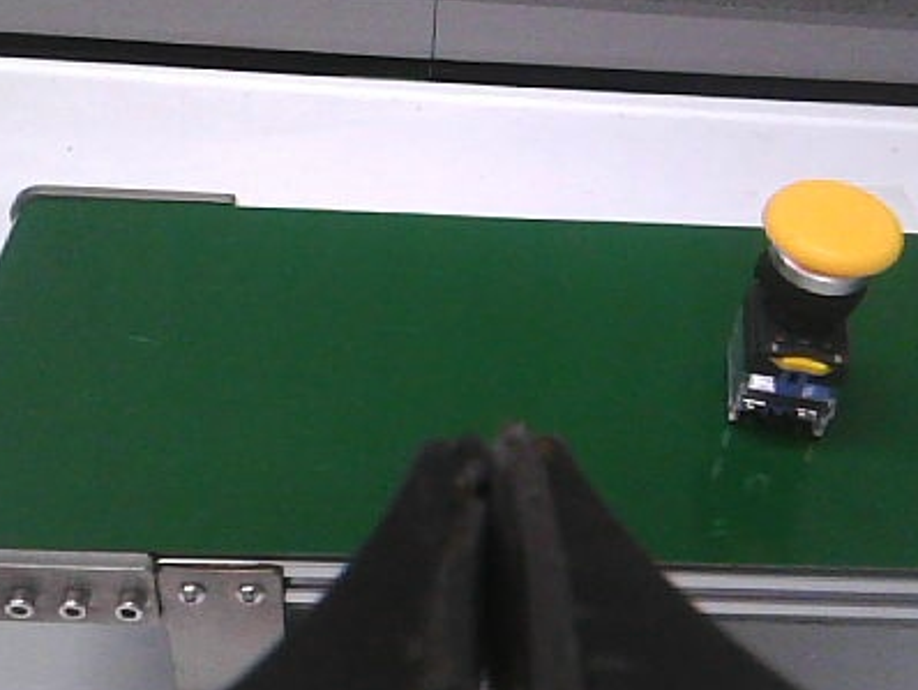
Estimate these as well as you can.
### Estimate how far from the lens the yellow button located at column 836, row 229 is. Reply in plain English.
The camera is separated from the yellow button located at column 836, row 229 by 32.9 centimeters.

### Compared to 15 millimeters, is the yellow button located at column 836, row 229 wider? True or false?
true

